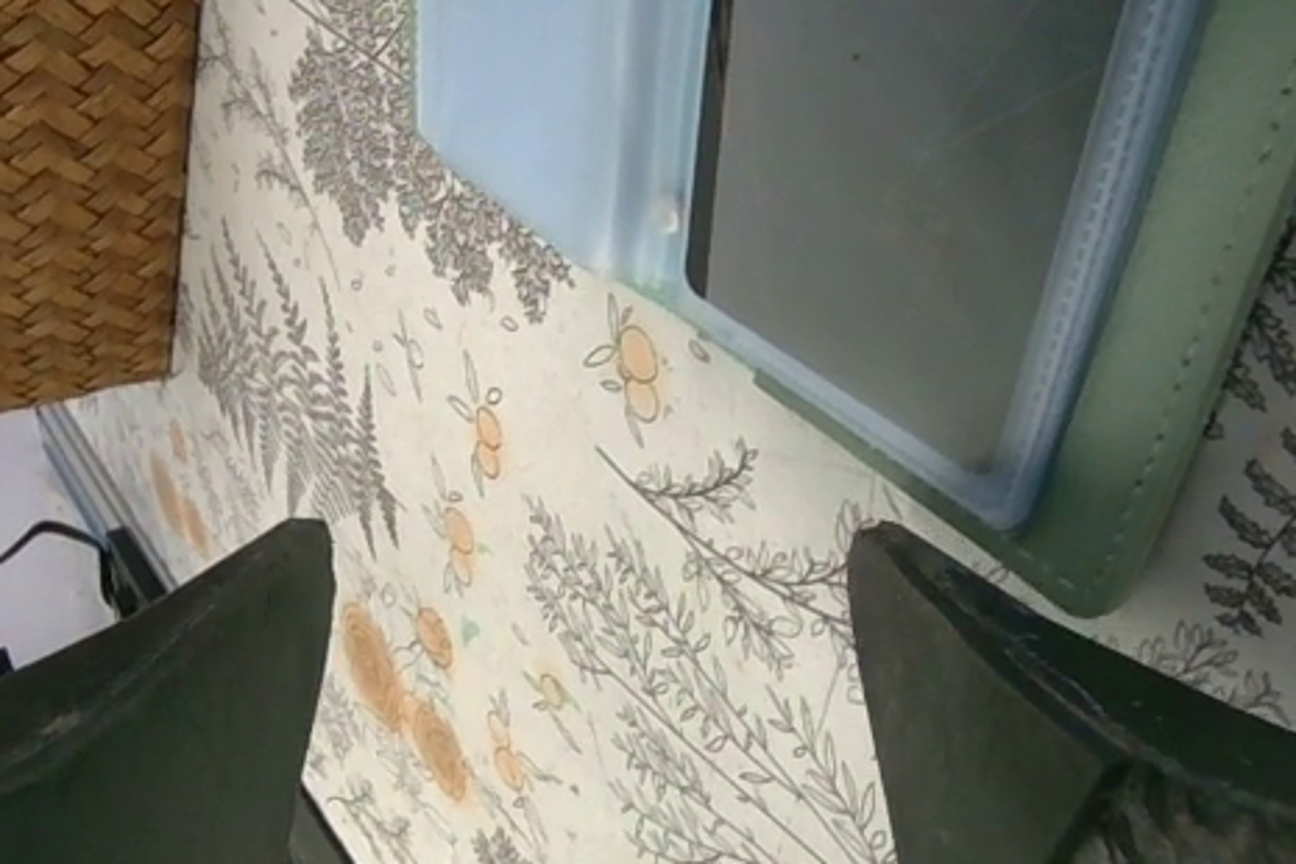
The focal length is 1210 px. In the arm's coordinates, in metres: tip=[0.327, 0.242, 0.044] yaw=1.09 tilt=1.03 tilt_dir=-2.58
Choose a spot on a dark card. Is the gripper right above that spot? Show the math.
Dark card: at (937, 76)
Where the gripper would land: (818, 459)
Error right in the picture ~ 0.022 m
Error up in the picture ~ 0.057 m
Picture right, in the arm's axes = (cos(yaw), sin(yaw)) = (cos(1.09), sin(1.09)) = (0.462, 0.887)
Picture up, in the arm's axes = (-sin(yaw), cos(yaw)) = (-0.887, 0.462)
Move = error right * picture right + error up * picture up = 0.022 * (0.462, 0.887) + 0.057 * (-0.887, 0.462) = (-0.040, 0.046) m
Goal = tip + move = (0.327, 0.242) + (-0.040, 0.046) = (0.287, 0.288) m
Length of the move = sqrt((-0.040)**2 + 0.046**2) = 0.061 m
Lined up (within 0.02 m)? 0.061 >= 0.02, so no
